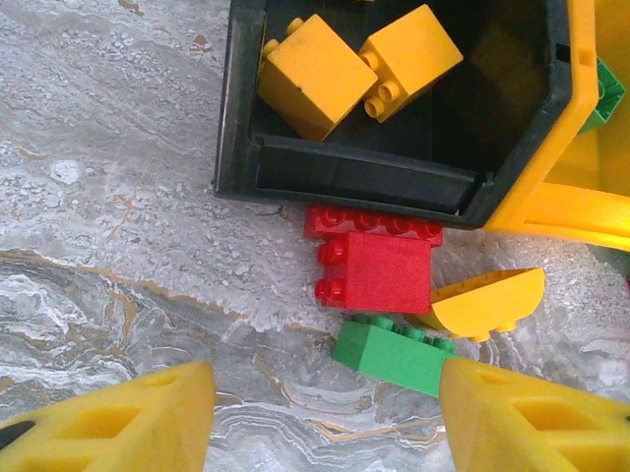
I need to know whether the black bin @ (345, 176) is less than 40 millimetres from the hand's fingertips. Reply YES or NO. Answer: NO.
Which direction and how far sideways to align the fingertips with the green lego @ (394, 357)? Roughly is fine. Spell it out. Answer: Right by twenty-eight millimetres.
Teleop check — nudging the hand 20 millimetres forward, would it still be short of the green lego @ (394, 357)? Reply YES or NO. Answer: YES.
